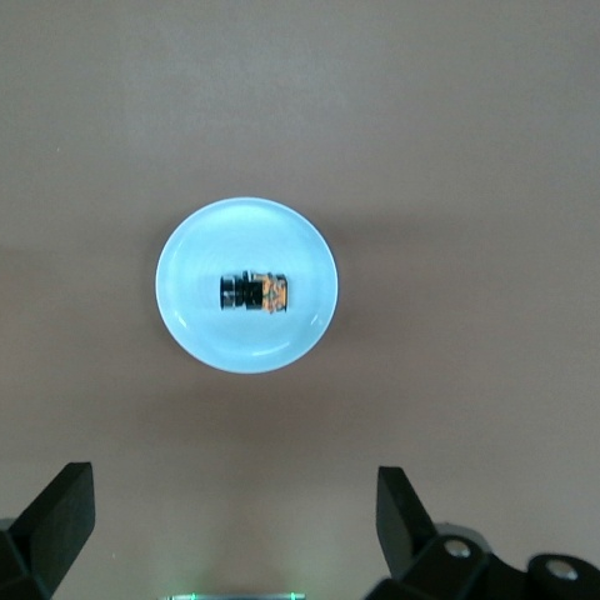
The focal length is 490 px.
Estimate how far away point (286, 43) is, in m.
0.44
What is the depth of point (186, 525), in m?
0.60
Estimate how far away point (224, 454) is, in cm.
57.4
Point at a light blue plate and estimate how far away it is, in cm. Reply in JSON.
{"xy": [234, 236], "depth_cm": 49.6}
